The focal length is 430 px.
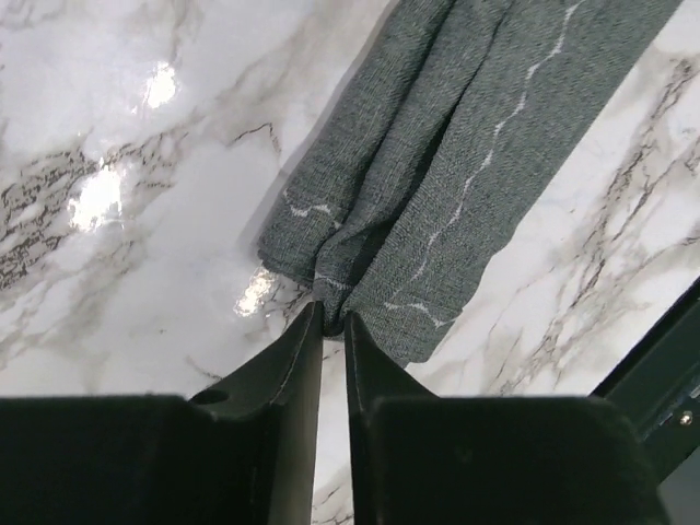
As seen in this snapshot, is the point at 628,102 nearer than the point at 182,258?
No

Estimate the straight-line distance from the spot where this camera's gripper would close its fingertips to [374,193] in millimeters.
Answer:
47

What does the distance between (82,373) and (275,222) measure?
0.10 metres

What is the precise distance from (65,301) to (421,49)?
15.9 centimetres

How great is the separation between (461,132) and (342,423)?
15.2cm

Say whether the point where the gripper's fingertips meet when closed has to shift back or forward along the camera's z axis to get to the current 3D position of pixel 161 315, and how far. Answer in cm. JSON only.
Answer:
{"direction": "forward", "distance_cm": 2.2}

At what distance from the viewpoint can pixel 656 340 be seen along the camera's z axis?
0.27 metres

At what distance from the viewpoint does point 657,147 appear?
20.5 cm

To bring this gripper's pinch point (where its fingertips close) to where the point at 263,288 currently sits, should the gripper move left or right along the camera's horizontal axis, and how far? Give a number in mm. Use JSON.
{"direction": "left", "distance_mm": 31}

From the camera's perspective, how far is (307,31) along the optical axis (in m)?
0.14

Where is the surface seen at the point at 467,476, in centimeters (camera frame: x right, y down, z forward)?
(0.8, 1.5, 3.1)

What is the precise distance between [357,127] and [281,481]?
0.12 metres

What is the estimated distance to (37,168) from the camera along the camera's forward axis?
0.457ft

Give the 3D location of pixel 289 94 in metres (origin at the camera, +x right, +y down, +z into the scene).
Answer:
(-0.023, -0.061, 0.151)

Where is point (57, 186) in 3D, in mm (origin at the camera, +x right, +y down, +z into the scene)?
(-100, -27, 143)

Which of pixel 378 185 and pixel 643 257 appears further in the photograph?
pixel 643 257

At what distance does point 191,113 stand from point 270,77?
0.097ft

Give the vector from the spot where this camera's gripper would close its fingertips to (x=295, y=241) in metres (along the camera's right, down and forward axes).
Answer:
(-0.015, -0.029, 0.009)

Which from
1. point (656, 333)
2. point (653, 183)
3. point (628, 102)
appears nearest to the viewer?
point (628, 102)

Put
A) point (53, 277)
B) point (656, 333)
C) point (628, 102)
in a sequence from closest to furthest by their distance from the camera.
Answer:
point (53, 277) → point (628, 102) → point (656, 333)

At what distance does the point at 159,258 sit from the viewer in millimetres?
162

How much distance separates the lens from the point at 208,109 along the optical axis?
0.15 m

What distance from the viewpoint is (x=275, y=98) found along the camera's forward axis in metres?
0.15

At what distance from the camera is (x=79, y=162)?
0.14 m

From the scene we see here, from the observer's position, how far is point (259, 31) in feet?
0.46

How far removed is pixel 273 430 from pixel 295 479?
0.04m

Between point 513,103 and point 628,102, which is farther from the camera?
point 628,102
